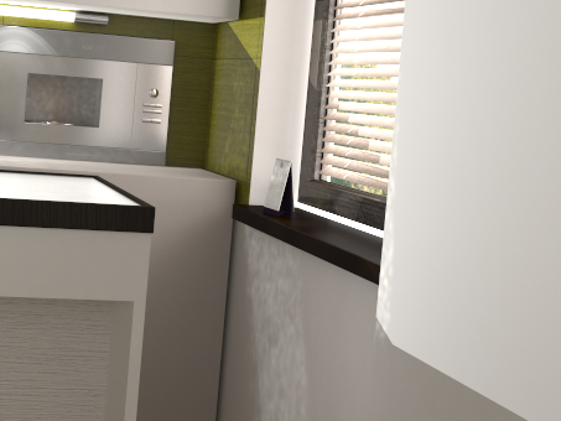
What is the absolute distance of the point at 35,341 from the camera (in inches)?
94.0

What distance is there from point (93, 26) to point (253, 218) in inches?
41.3

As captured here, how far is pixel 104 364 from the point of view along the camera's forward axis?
245 cm

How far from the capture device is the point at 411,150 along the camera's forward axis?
7.58ft

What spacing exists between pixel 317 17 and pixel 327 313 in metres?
1.07

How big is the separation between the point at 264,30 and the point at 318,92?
0.27 metres

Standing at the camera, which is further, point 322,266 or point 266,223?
point 266,223

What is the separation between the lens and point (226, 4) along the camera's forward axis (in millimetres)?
3745

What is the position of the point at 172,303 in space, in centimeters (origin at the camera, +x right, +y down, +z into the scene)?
(-36, 31, 368)

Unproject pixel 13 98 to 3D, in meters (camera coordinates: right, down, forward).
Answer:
(-0.96, -0.40, 3.85)

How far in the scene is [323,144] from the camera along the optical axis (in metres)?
3.57

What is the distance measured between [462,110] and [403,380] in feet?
1.88

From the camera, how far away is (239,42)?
3.80m

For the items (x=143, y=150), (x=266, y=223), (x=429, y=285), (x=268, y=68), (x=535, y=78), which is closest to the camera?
(x=535, y=78)

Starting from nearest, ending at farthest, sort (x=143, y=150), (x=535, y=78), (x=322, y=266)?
(x=535, y=78), (x=322, y=266), (x=143, y=150)

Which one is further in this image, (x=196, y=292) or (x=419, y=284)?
(x=196, y=292)

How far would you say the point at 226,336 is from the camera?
12.4 ft

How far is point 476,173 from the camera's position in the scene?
6.78ft

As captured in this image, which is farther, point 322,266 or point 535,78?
point 322,266

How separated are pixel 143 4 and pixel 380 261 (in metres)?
1.49

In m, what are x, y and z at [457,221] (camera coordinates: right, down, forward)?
(0.33, 0.02, 2.12)

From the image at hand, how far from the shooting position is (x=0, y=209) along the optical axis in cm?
212

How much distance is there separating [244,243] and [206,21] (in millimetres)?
885
